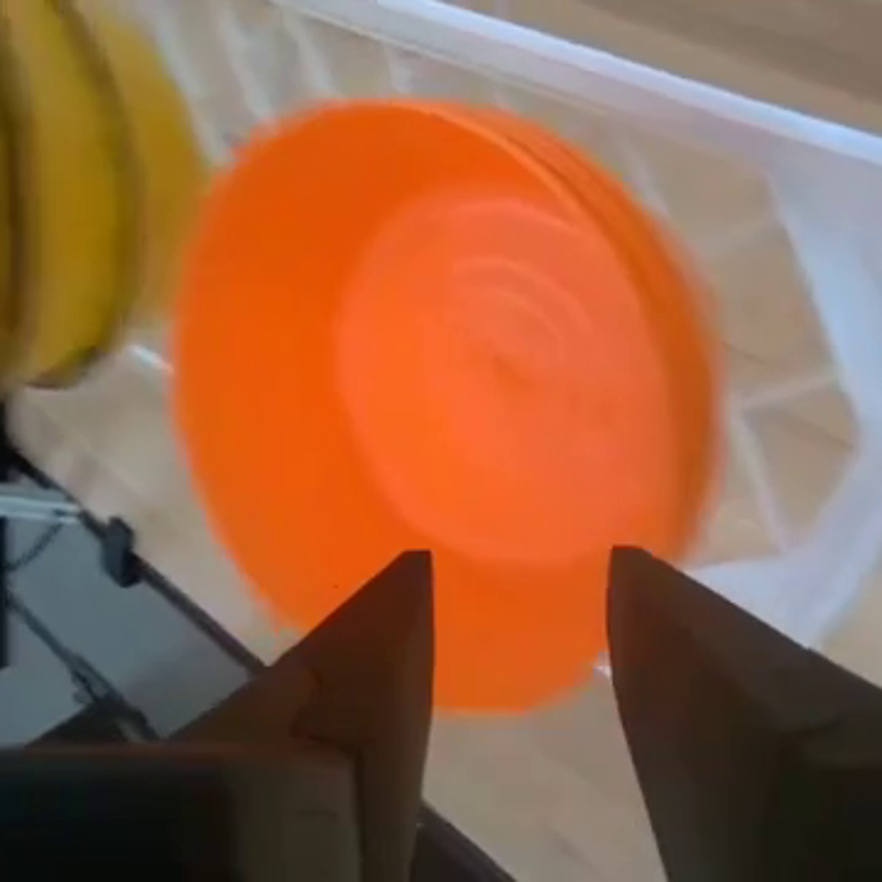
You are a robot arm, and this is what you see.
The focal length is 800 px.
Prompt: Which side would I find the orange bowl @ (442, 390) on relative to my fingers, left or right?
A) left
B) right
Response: A

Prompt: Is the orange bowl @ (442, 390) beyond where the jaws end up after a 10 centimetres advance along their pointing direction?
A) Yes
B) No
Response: B

